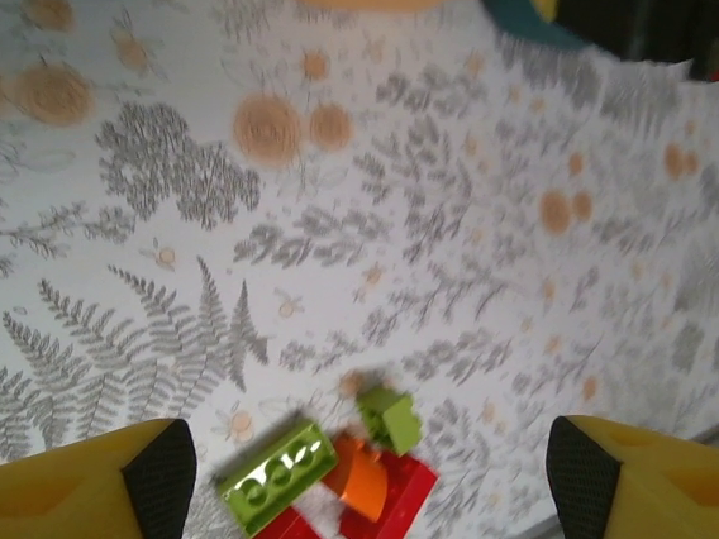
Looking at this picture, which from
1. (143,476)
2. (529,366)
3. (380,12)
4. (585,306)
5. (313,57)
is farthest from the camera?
(585,306)

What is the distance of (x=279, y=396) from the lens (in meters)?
0.286

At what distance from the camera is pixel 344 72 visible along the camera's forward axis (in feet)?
1.019

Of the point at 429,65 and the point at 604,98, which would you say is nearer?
the point at 429,65

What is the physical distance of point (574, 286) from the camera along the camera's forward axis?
43.3cm

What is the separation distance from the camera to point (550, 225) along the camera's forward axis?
416mm

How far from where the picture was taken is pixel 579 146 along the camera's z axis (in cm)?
43.9

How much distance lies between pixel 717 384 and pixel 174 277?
62.0cm

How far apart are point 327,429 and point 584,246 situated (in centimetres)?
28.7

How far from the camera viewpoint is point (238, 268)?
0.899ft

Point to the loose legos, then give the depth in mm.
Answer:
(370, 513), 282 mm

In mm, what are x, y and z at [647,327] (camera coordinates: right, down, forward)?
(292, 58, 496)

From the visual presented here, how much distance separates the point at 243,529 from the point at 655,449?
0.241m

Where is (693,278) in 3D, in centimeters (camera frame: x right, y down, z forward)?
(37.4, 1.1, 54.6)

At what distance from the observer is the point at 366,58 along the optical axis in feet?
1.048

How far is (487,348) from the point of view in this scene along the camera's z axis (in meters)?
0.375

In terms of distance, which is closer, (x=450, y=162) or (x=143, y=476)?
(x=143, y=476)

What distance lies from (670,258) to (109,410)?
1.773 ft
